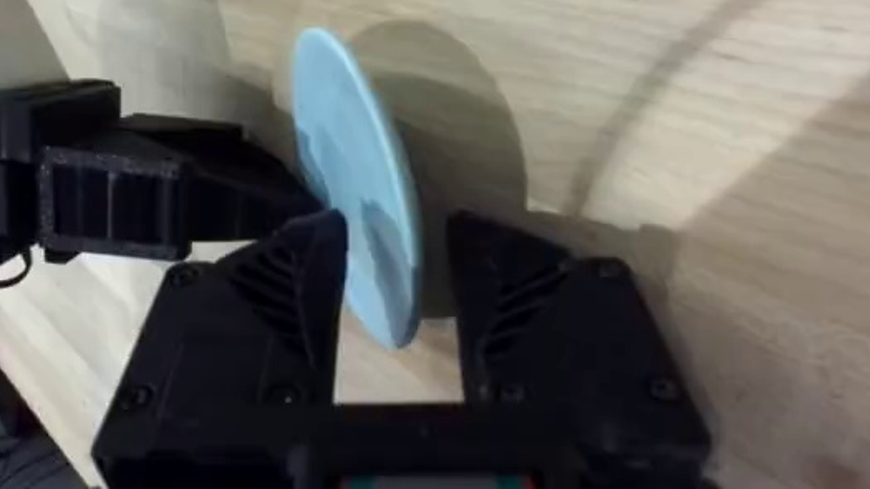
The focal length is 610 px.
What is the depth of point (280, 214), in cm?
23.7
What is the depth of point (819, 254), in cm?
15.0
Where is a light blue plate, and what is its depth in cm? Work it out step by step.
Location: (353, 156)
Endpoints: (309, 31), (413, 335)
Span in the image = √((413 − 309)² + (335 − 31)²) = 321 px
Real span ≈ 10.3 cm
Distance = focal length × real span / span in the image = 610 × 10.3 / 321 = 19.6 cm
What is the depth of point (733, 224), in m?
0.16
